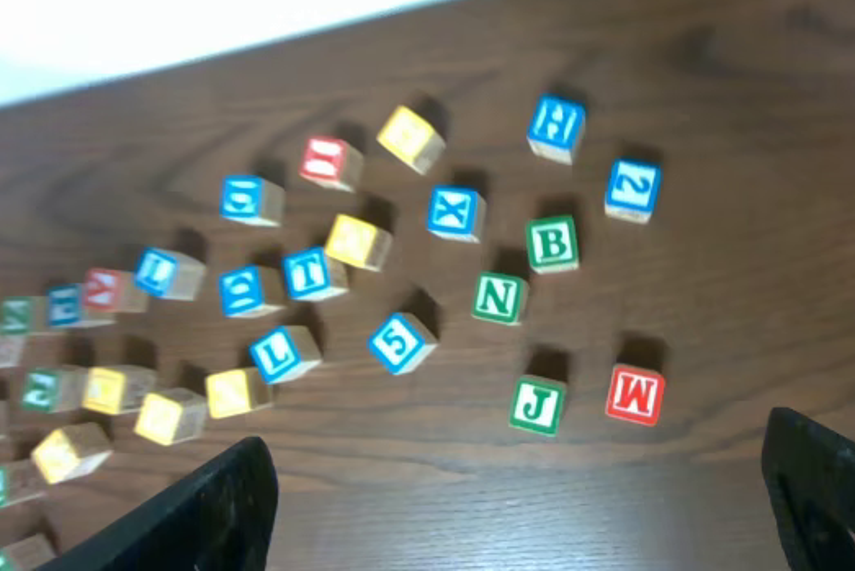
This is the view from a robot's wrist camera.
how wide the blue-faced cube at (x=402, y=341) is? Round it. 4cm
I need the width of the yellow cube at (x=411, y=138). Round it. 4cm
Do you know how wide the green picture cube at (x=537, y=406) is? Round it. 3cm
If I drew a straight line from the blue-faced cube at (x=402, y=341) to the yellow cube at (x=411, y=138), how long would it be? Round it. 14cm
